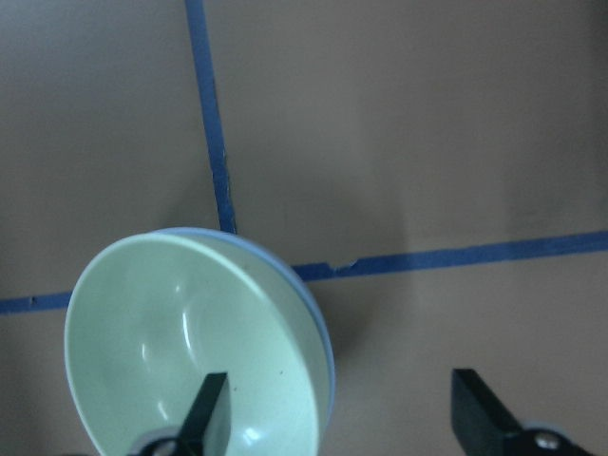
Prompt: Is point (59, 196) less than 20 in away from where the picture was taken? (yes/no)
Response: yes

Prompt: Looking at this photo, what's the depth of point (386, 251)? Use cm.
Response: about 24.0 cm

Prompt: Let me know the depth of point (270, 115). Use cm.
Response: about 24.1 cm

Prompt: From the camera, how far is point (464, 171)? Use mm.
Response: about 228 mm

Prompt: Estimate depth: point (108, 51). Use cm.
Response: about 25.1 cm

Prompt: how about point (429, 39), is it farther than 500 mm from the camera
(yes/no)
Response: no

